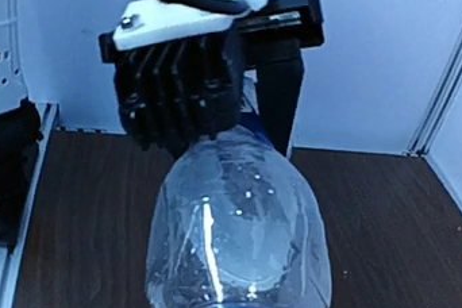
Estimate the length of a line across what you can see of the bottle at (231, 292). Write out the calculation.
True size: about 4.7 cm
Endpoints: (147, 292), (330, 292)
Size in pixels = 330 - 147 = 183 px
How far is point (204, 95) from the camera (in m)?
0.127
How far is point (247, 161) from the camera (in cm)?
12.8
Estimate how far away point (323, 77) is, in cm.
78.7
